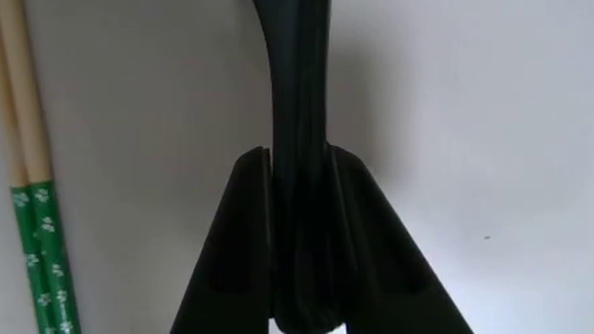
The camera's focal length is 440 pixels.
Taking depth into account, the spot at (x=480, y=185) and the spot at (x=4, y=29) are 0.176 m apart.
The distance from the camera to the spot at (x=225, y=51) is 0.148 m.
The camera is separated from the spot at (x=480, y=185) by 0.166 m.
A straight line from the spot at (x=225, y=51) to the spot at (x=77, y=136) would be 0.061 m long.
